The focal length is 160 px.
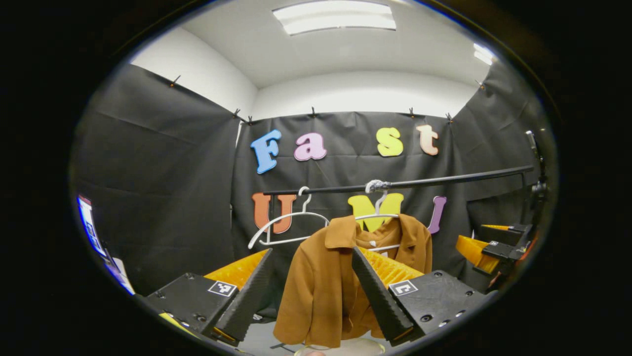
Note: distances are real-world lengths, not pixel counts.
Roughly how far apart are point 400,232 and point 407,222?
43 mm

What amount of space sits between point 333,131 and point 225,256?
1194 millimetres

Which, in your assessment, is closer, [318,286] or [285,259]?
[318,286]

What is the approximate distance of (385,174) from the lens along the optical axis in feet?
2.786

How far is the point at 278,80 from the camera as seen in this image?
196.9 centimetres

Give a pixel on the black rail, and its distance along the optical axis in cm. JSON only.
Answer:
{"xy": [444, 179], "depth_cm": 24.6}

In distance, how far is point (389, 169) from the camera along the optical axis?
33.57 inches

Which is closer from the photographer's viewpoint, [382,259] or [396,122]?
[382,259]

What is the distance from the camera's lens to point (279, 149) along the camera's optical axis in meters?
1.053

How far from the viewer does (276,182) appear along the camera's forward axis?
0.993 m

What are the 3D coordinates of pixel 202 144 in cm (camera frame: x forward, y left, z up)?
(81.9, 73.4, 27.7)

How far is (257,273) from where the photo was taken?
9.5cm

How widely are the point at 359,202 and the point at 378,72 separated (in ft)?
7.170

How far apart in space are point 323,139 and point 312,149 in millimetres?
109

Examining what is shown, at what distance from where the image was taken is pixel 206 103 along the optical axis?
836 millimetres

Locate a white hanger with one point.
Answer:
(376, 214)

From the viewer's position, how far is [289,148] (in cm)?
104.1

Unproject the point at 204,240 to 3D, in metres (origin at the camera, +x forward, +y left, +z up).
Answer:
(0.708, 0.657, -0.395)

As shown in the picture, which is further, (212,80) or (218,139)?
(212,80)
